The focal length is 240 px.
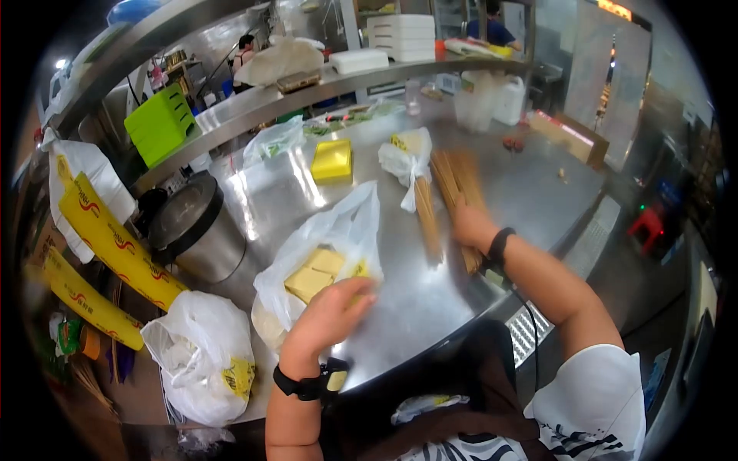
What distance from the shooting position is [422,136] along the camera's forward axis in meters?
0.653

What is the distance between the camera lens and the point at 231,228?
503 millimetres

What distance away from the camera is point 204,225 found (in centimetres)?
39.0

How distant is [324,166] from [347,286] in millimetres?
460

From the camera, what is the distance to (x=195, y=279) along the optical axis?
1.495 feet

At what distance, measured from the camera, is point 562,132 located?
85.3 centimetres

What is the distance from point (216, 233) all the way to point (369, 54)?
1.764 ft

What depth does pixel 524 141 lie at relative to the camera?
0.752 metres

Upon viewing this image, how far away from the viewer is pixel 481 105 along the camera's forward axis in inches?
31.50

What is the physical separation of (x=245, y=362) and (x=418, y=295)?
329mm

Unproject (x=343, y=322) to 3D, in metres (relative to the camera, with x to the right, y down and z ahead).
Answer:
(-0.034, 0.124, 0.277)

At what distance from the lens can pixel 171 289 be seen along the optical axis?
0.350 meters

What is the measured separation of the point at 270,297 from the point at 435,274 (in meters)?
0.308

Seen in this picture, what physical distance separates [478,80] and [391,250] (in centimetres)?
80.5

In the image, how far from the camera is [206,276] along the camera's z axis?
46.1 cm

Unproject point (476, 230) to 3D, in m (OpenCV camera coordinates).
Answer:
(0.180, 0.014, 0.379)

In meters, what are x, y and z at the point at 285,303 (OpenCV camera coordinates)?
(-0.140, 0.132, 0.355)
